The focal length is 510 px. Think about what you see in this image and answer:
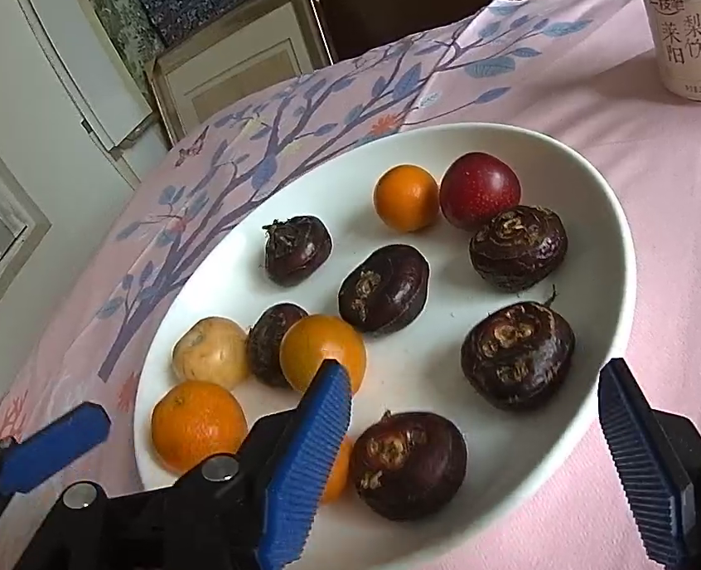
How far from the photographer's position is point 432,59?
42.9cm

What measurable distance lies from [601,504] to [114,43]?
1.67 meters

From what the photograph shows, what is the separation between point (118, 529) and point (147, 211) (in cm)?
54.8

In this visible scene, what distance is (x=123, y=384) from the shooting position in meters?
0.35

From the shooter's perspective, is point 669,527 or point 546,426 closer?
point 669,527

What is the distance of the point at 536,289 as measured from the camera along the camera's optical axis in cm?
20.7

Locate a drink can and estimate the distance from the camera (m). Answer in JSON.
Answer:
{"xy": [698, 31], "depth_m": 0.200}

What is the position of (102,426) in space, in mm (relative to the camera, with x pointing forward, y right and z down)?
(194, -108, 60)

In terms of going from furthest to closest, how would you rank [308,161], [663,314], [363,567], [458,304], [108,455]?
[308,161], [108,455], [458,304], [663,314], [363,567]

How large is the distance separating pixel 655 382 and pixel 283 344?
14.9 centimetres

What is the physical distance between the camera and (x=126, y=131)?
142.8 centimetres

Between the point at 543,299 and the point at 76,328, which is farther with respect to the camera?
the point at 76,328

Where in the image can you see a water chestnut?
(409, 465)

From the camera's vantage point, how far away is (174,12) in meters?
1.37

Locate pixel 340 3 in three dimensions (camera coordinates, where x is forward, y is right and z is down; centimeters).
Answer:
(107.4, -5.2, -65.0)

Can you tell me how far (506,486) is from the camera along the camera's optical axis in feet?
0.46

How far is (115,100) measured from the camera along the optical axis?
1.39 meters

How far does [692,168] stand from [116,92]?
1576mm

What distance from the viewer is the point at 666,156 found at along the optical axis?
0.22m
